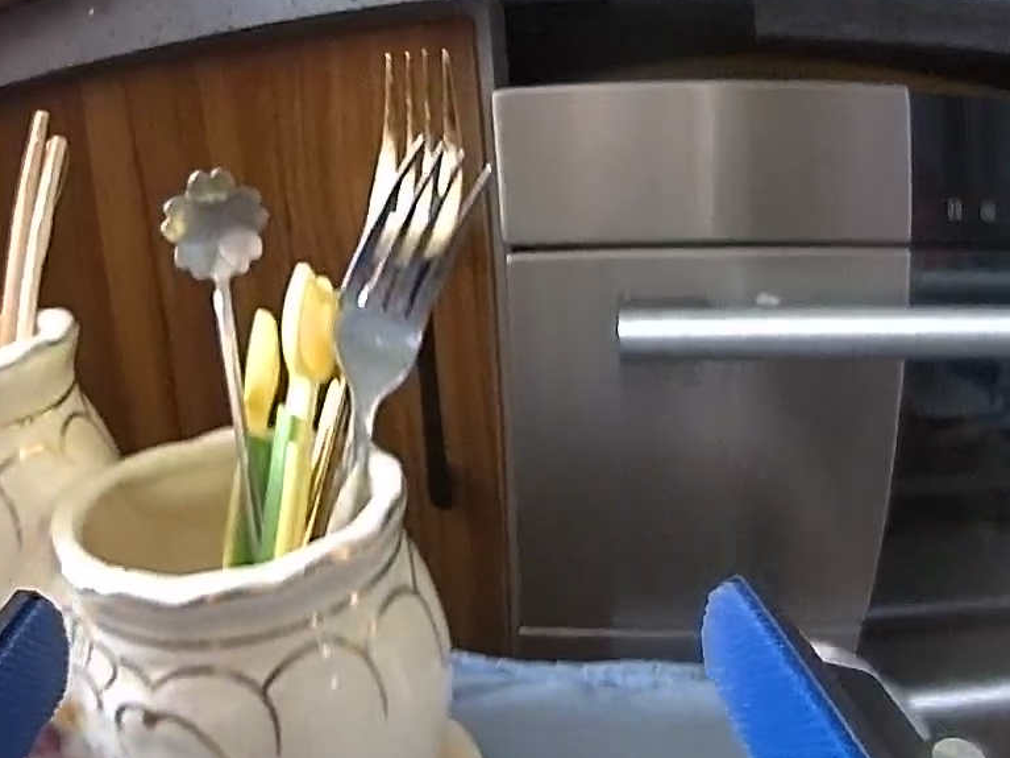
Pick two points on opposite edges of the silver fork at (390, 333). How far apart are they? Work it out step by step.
Physical size ~ 2.2 cm
Endpoints: (340, 314), (420, 345)
Size in pixels = sqrt((420 - 340)**2 + (345 - 314)**2) = 86 px
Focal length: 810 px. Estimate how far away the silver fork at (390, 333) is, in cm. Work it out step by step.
Distance from the camera = focal length * physical size / size in pixels = 810 * 2.2 / 86 = 20.7 cm
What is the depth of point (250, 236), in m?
0.212
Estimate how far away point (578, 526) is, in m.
0.415
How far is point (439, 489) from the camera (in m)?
0.414
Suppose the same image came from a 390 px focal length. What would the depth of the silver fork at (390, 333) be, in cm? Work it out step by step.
Distance from the camera = focal length * physical size / size in pixels = 390 * 2.2 / 86 = 10.0 cm
